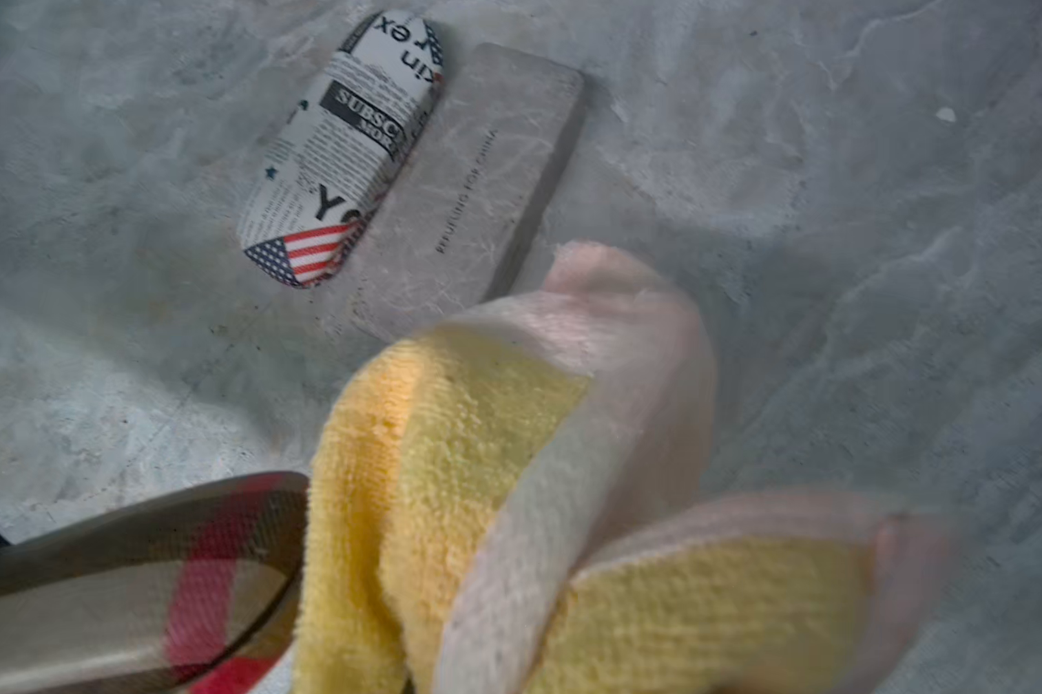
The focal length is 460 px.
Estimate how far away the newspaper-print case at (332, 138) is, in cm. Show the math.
Physical size ≈ 6.7 cm
Endpoints: (292, 114), (396, 177)
Size in pixels = √((396 - 292)² + (177 - 114)²) = 122 px
Depth = focal length · physical size / size in pixels = 460 · 6.7 / 122 = 25.3 cm
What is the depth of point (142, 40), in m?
0.34
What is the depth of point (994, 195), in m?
0.23
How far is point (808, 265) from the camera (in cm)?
24.3
